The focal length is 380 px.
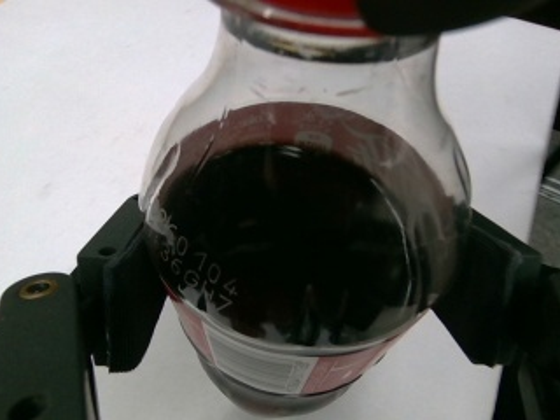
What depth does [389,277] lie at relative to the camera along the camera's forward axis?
0.07 m

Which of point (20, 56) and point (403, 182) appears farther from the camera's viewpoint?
point (20, 56)

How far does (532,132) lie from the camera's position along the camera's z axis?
29.6 centimetres

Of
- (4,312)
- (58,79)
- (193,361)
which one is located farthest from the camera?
(58,79)

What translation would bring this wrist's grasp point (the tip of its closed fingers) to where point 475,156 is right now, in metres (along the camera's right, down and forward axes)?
(0.134, -0.045, 0.164)

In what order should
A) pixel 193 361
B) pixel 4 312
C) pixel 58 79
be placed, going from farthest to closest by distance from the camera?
pixel 58 79 → pixel 193 361 → pixel 4 312

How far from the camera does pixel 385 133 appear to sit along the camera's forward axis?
6.7 centimetres

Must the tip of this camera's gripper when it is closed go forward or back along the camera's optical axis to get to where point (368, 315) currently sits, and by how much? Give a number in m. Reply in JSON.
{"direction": "back", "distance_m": 0.043}

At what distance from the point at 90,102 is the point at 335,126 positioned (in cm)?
27.8

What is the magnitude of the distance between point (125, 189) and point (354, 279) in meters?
0.21

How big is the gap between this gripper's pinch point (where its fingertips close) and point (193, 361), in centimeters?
11.0

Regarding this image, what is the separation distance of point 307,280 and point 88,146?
24.4 cm

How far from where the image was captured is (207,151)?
69mm

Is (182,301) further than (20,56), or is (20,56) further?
(20,56)

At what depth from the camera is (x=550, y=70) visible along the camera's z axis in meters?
0.34

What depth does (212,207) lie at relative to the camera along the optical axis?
69 mm

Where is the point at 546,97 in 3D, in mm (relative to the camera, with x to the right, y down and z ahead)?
(220, -93, 322)

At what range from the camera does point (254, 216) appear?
67 mm

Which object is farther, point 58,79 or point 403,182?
point 58,79

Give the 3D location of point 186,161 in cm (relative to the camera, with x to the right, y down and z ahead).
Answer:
(-1.8, -0.9, 7.2)

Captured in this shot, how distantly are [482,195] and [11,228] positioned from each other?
29.8 cm

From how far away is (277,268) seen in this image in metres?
0.07

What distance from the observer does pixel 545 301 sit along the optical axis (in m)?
0.07

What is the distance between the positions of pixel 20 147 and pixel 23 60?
10.7cm

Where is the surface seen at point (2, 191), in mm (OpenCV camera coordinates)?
(-178, -12, 232)

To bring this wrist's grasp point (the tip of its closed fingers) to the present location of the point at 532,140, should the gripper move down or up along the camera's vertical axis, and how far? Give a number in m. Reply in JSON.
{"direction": "up", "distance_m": 0.058}

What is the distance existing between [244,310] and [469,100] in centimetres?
31.0
